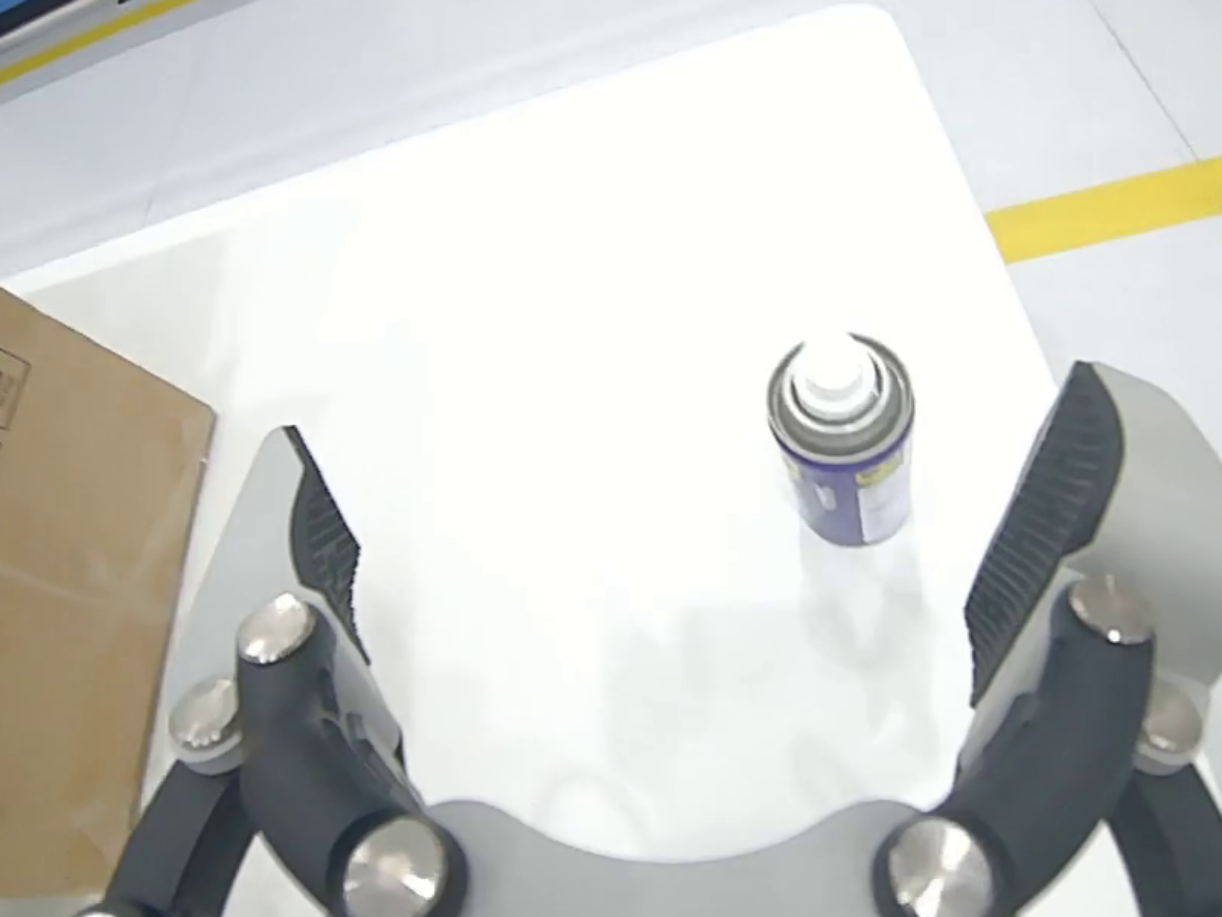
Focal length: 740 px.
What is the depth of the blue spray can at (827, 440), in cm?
22.3
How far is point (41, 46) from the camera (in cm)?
214.1
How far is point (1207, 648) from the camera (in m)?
0.08
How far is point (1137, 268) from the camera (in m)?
0.98
